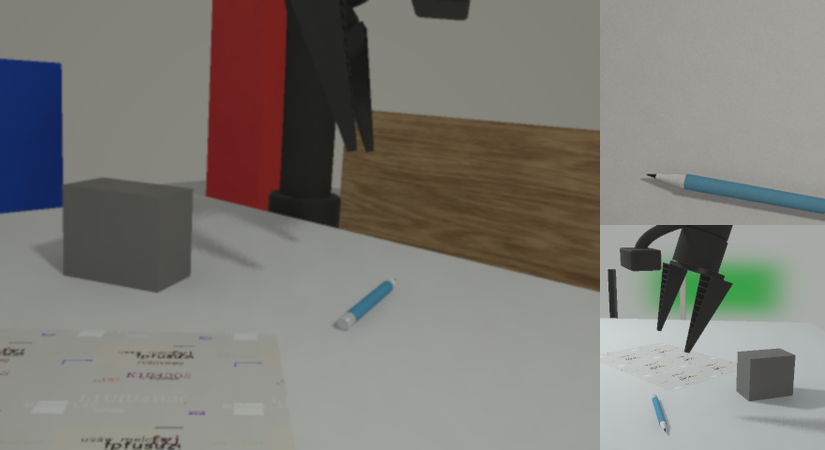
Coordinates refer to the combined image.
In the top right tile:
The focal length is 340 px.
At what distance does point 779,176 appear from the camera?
19.7 centimetres

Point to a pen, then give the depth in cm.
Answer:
(754,193), 18.8 cm

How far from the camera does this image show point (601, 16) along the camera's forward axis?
0.690 ft

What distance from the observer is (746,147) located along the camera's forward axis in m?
0.20

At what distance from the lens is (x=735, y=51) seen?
206 millimetres
